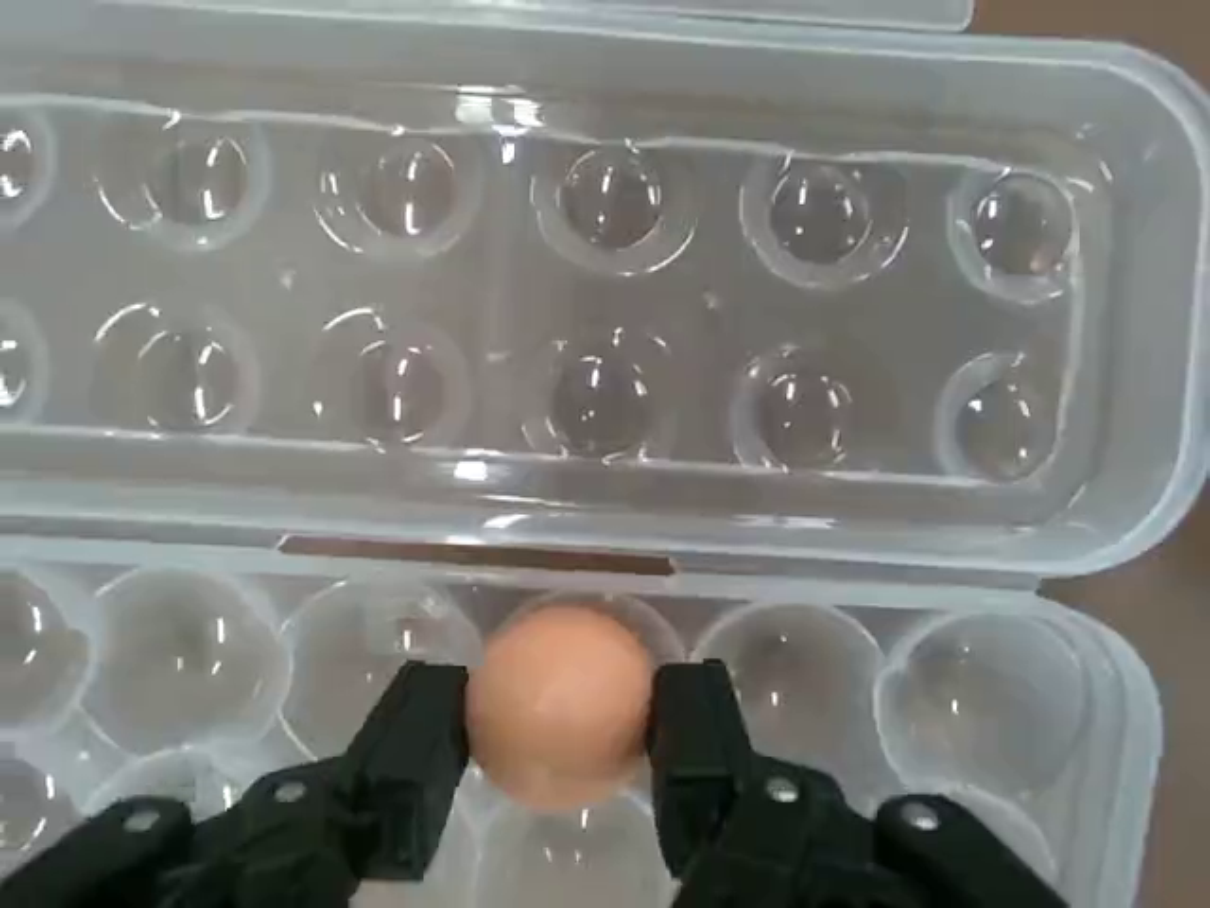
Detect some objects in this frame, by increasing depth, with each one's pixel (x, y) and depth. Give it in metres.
- clear plastic egg carton: [774, 296], 0.167 m
- clear plastic egg carton: [191, 676], 0.178 m

